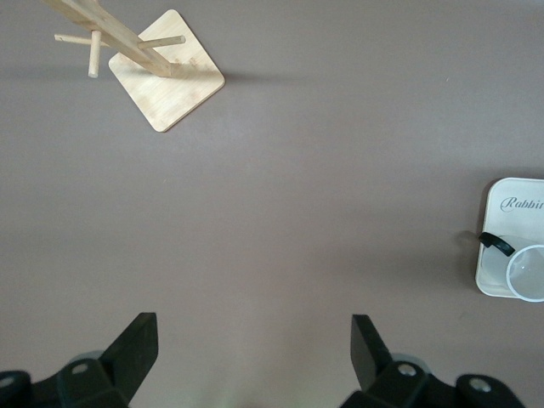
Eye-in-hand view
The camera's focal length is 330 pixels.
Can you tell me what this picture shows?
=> A robot's black gripper fingers reach over a plain grey surface with a wooden stand with pegs at the top left and a white cup on a white tray at the right edge.
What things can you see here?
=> I can see a wooden stand with pegs, a white tray with writing on it, a white cup with a black handle, and two black gripper fingers.
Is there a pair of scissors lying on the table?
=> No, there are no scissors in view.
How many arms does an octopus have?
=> An octopus has eight arms.
which one is more distant pixel (120, 354) or pixel (256, 193)
=> pixel (256, 193)
Straight-line distance, pixel (120, 354) to the wooden stand @ (166, 71)? I need it in meters. Digits only.
=> 0.558
Need the farther of pixel (400, 383) and pixel (149, 366) from the camera.
=> pixel (149, 366)
What distance is the wooden stand @ (166, 71) from the camera at? I need it in meters. Digits only.
=> 0.574
